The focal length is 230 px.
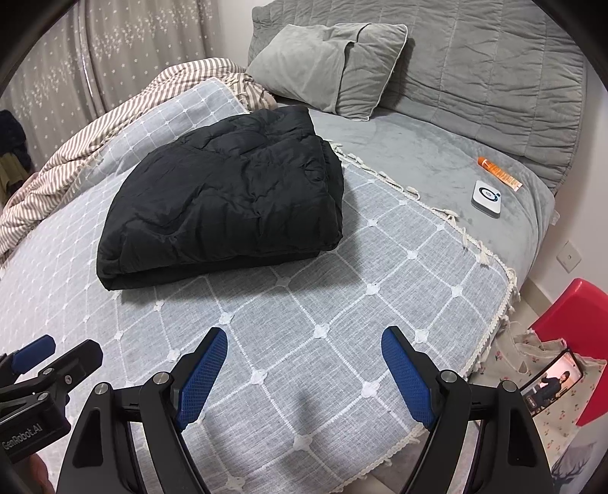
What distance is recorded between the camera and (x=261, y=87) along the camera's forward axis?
737mm

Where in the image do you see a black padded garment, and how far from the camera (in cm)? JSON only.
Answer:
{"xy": [224, 198], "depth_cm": 20.7}

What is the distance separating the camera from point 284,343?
0.741 feet

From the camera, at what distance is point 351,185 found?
15.20 inches

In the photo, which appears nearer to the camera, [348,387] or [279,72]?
[348,387]

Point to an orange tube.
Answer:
(500, 173)

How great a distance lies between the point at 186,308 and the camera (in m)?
0.257

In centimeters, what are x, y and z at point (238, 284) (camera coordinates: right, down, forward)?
(-7.9, 1.8, 27.2)

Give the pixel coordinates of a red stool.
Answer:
(570, 319)

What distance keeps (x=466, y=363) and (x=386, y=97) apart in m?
0.815

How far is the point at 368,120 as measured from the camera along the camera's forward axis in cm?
61.2

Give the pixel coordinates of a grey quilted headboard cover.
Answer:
(494, 76)

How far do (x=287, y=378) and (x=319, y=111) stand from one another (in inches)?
31.50

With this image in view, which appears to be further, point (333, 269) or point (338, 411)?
point (333, 269)

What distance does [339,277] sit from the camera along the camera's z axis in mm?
271

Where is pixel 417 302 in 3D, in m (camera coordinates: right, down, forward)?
(0.128, 0.037, 0.245)

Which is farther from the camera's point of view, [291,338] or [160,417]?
[291,338]

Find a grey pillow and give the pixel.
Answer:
(327,65)

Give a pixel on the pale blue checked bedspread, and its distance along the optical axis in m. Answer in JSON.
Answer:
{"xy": [342, 304], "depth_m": 0.249}

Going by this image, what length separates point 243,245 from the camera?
0.704 feet

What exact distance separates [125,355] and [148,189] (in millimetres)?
213

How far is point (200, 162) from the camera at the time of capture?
24.4cm

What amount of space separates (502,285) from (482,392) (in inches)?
10.85
